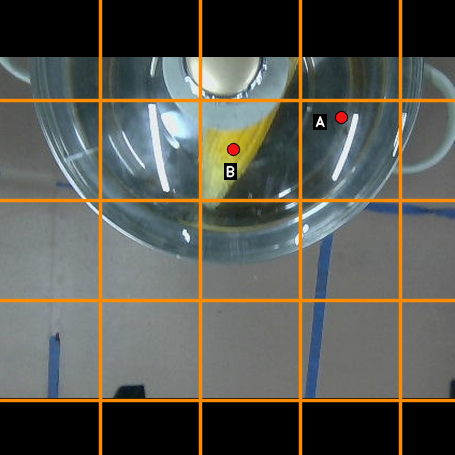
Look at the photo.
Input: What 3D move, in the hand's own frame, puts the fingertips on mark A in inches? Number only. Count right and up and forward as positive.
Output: 2.1, 4.2, 9.5
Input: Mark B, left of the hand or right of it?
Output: left
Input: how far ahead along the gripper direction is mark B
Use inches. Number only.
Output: 8.3
